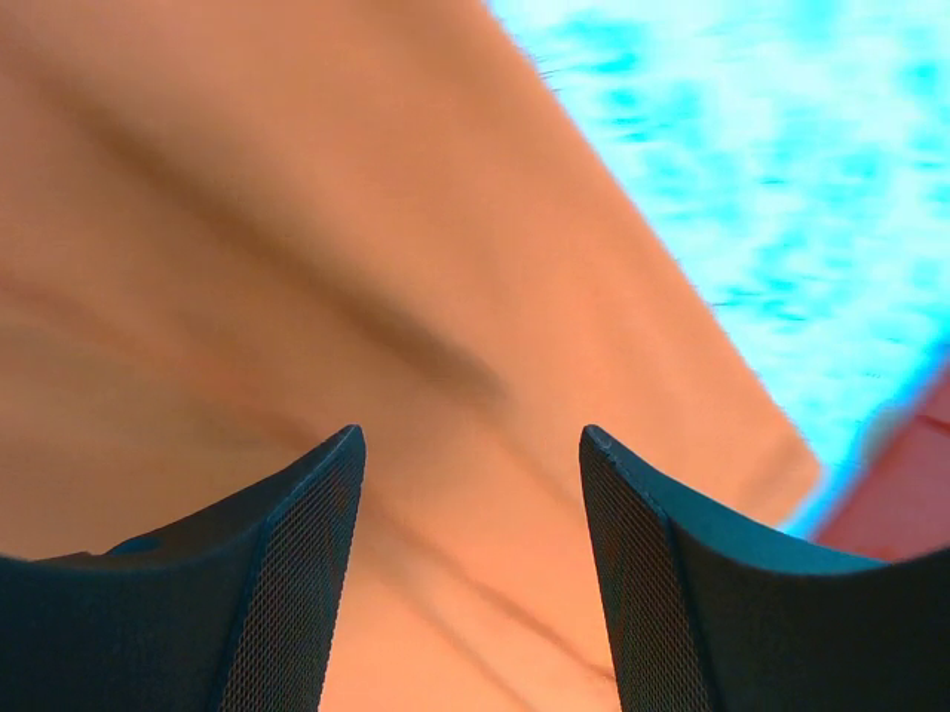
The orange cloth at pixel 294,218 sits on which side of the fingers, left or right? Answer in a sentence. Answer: Compared with the jaws, the orange cloth at pixel 294,218 is off to the left.
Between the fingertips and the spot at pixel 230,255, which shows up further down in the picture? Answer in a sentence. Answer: The fingertips are further down in the picture.
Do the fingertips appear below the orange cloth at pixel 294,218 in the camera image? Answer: Yes.
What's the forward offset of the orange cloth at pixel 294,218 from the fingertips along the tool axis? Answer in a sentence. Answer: The forward offset of the orange cloth at pixel 294,218 from the gripper's fingertips along the gripper's pointing direction is 4.0 cm.
